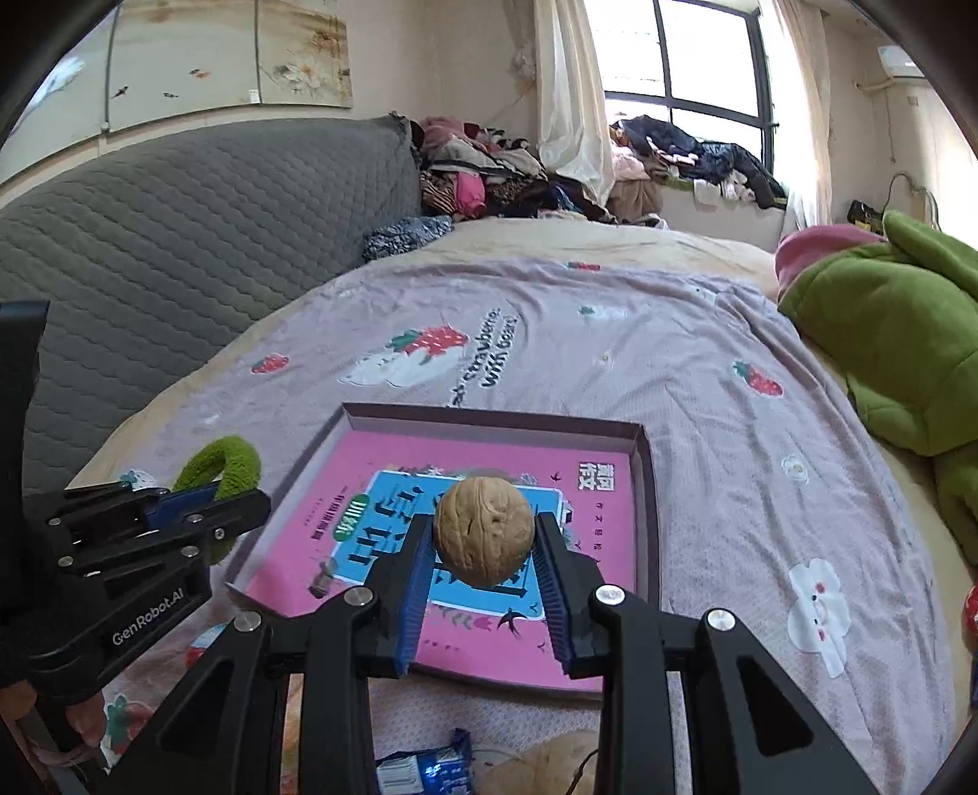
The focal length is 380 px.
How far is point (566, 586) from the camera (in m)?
0.08
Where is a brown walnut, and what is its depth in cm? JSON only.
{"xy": [483, 529], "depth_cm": 10.7}
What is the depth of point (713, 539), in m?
0.24
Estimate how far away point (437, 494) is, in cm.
31.0
